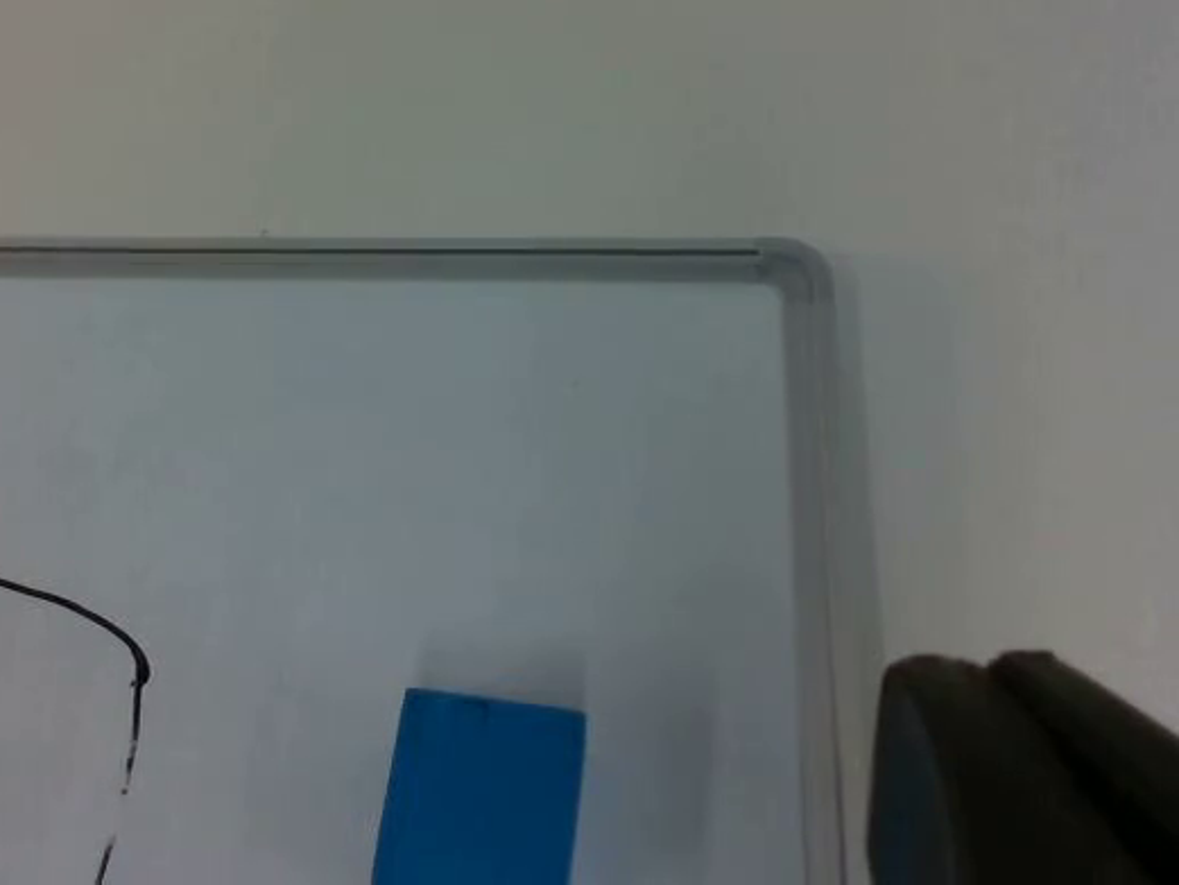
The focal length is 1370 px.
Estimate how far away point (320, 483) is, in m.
0.458
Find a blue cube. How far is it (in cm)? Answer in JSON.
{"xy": [478, 791], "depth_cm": 35.6}
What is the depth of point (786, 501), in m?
0.437
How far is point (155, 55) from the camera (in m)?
0.560
